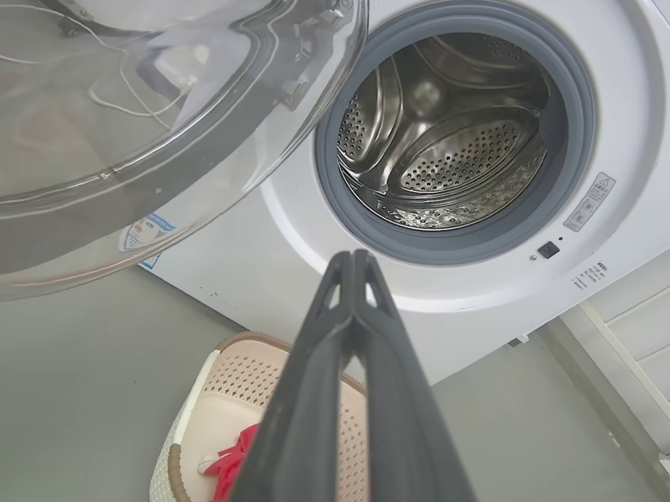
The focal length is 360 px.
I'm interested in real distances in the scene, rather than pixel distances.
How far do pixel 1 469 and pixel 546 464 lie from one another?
3.985ft

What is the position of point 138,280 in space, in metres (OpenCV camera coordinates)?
(-0.339, 0.050, 0.646)

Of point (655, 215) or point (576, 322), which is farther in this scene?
point (576, 322)

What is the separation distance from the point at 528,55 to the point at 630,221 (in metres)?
0.25

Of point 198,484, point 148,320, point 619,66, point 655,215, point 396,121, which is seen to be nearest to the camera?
point 619,66

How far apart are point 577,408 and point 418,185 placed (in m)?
1.20

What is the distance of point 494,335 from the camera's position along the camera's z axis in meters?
0.58

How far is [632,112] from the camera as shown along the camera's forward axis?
377mm

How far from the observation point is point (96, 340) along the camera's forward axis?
0.55m

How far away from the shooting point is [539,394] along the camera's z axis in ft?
4.13

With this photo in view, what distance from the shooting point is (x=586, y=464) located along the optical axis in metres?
1.15

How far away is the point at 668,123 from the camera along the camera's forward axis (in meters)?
0.36

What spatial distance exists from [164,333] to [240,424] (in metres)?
0.19

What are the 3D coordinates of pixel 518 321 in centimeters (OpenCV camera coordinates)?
(29.1, 11.3, 55.8)

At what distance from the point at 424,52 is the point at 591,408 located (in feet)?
5.21

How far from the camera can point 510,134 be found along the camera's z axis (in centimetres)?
75.6

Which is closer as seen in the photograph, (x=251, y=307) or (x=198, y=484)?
(x=198, y=484)

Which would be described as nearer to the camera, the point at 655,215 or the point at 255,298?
the point at 655,215

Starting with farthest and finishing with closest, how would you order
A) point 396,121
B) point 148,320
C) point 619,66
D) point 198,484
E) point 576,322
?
1. point 576,322
2. point 396,121
3. point 148,320
4. point 198,484
5. point 619,66

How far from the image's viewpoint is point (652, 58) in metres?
0.34

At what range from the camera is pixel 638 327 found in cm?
153.7

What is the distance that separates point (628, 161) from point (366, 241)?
0.35 metres

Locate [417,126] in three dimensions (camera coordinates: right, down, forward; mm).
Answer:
(186, -283, 801)
